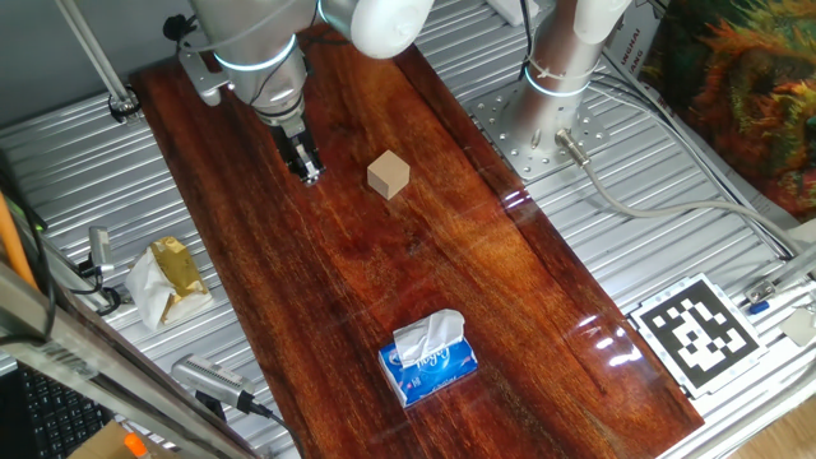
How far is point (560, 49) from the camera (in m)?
1.00
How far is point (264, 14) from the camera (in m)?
0.64
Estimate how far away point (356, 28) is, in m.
0.62
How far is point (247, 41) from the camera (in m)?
0.65
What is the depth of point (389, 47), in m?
0.65
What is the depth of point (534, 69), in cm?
107.0
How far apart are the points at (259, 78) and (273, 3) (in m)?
0.10
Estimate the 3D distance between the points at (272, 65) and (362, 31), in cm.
14.3
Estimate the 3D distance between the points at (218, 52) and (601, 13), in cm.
58.2
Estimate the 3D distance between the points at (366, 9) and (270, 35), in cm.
12.8
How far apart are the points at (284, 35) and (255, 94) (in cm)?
8.9
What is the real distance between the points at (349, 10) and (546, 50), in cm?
51.0
